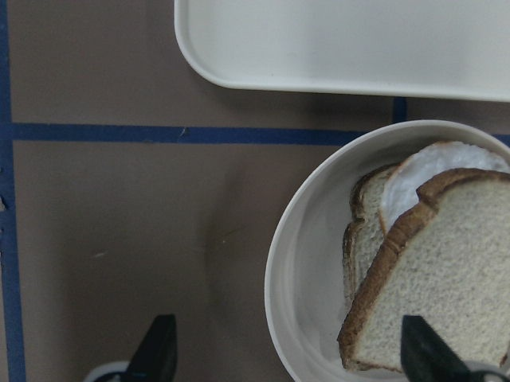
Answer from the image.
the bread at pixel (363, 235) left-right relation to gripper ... Right.
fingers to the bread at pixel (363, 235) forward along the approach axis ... 7 centimetres.
